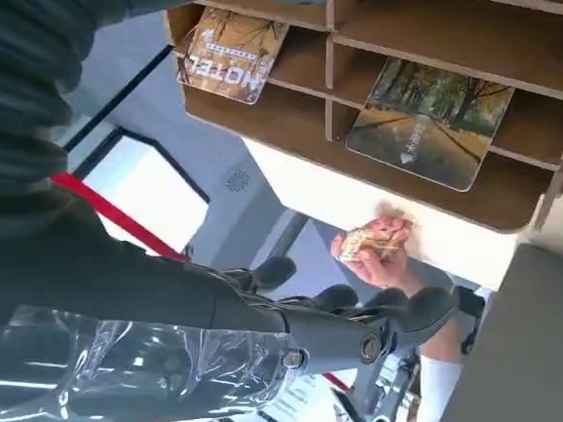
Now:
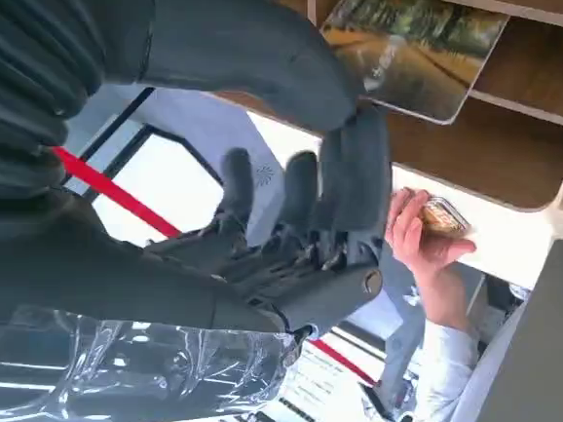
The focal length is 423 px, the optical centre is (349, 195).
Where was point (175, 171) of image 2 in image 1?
[148, 173]
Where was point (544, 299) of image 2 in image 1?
[508, 298]
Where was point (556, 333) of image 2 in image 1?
[519, 328]
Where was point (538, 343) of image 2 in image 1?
[502, 337]
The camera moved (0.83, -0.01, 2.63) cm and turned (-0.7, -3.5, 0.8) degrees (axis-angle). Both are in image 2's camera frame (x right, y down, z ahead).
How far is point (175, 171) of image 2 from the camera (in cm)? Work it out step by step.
Same point in image 1: (148, 173)
Lens distortion: small
Without the rotation = (148, 173) rotated by (0.7, 3.5, -0.8) degrees = (178, 171)
Disparity in x = 178 - 175 = 3 px, too small to triangulate
Depth ~ 288.0 cm
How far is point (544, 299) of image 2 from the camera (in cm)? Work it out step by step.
Same point in image 1: (508, 298)
Lens distortion: small
Without the rotation = (508, 298) rotated by (0.7, 3.5, -0.8) degrees = (539, 293)
Disparity in y = 293 - 299 = -6 px, too small to triangulate
Depth ~ 35.1 cm
